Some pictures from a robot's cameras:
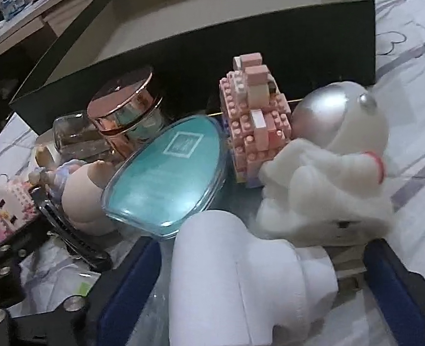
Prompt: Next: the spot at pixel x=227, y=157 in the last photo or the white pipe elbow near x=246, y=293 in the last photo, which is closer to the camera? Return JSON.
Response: {"answer": "white pipe elbow near x=246, y=293 in the last photo"}

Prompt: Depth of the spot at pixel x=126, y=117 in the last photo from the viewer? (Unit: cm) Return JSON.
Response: {"answer_cm": 15}

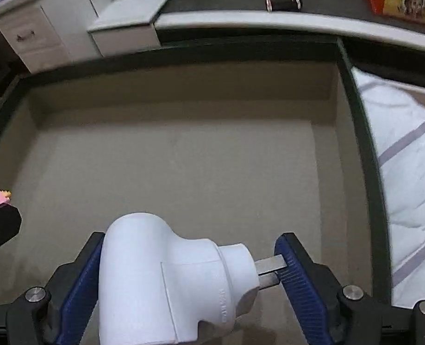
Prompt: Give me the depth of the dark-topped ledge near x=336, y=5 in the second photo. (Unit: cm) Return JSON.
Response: {"answer_cm": 83}

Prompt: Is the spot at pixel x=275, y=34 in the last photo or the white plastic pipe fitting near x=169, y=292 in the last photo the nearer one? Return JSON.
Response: {"answer": "white plastic pipe fitting near x=169, y=292 in the last photo"}

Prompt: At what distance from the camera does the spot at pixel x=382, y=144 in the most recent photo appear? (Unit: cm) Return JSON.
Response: {"answer_cm": 17}

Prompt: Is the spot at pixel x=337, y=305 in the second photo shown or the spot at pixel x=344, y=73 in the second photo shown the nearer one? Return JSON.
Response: {"answer": "spot at pixel x=337, y=305 in the second photo shown"}

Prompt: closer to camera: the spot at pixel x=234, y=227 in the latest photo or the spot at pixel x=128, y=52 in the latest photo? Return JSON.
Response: {"answer": "spot at pixel x=234, y=227 in the latest photo"}

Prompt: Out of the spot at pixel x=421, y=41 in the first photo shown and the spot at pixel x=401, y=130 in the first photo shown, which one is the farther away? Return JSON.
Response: {"answer": "spot at pixel x=421, y=41 in the first photo shown"}

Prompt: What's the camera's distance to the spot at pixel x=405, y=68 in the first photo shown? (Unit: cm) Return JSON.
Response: {"answer_cm": 15}

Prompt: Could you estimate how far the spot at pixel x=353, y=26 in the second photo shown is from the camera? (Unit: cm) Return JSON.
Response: {"answer_cm": 75}

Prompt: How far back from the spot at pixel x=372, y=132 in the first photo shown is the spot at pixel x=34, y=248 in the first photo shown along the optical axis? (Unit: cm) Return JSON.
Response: {"answer_cm": 7}

